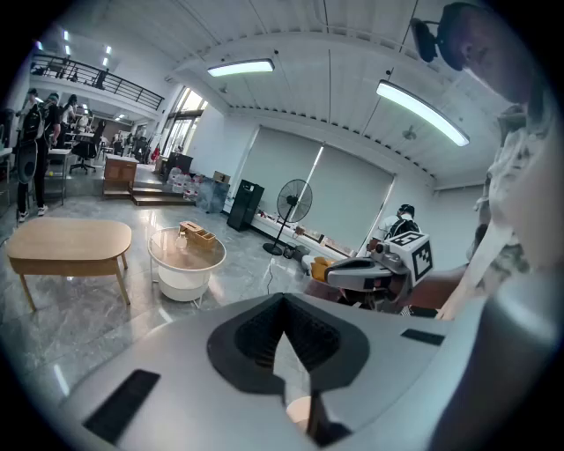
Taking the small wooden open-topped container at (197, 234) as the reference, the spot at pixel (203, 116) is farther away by 8.0 ft.
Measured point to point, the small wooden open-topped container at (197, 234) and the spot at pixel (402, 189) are 12.3 ft apart.
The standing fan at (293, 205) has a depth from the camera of 8.0 ft.
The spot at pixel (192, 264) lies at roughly 2.6 ft from the camera.
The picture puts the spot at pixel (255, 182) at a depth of 10.9 ft.
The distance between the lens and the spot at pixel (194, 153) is 11.9 ft.
